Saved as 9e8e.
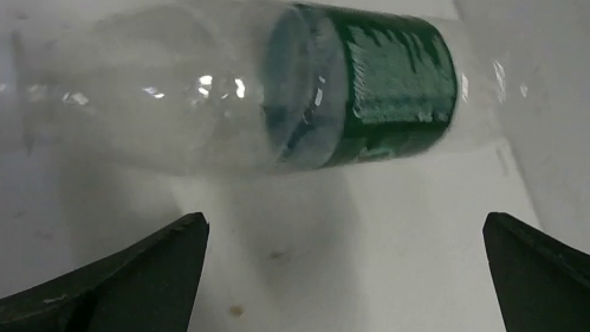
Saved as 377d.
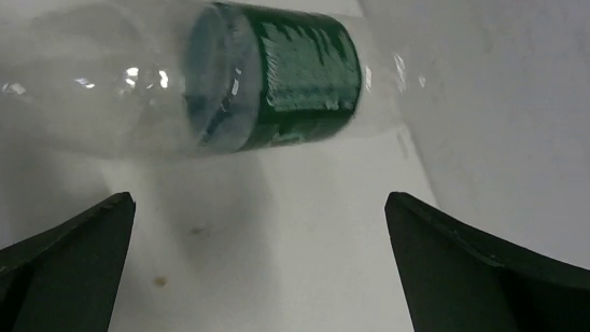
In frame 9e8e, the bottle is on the left.
